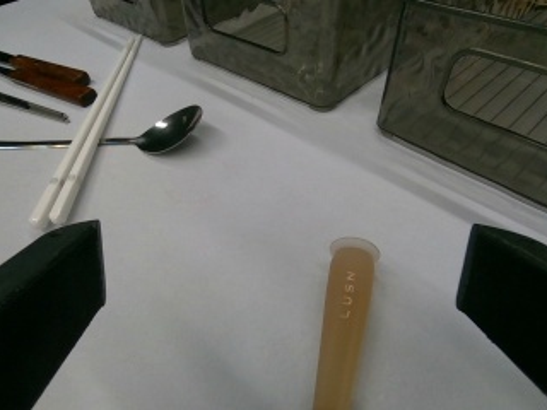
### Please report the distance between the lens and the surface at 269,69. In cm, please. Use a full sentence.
The distance from the camera to the surface at 269,69 is 26.2cm.

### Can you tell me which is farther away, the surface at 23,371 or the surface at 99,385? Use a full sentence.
Between the surface at 23,371 and the surface at 99,385, the more distant from the lens is the surface at 99,385.

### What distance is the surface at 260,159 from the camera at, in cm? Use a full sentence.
The estimated depth of the surface at 260,159 from the camera is 22.2cm.

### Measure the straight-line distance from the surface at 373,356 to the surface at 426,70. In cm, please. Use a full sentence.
Measured in 3D, the distance from the surface at 373,356 to the surface at 426,70 is 13.9cm.

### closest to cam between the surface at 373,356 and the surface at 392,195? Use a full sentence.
Checking the surface at 373,356 against the surface at 392,195, the one with less depth is the surface at 373,356.

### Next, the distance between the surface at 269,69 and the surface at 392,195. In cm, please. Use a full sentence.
The direct distance between the surface at 269,69 and the surface at 392,195 works out to 12.8cm.

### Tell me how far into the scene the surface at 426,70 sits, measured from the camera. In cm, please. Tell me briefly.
The surface at 426,70 is at a depth of 19.2cm.

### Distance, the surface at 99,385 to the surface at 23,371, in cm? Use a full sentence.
The vector from the surface at 99,385 to the surface at 23,371 has a length of 9.4cm.

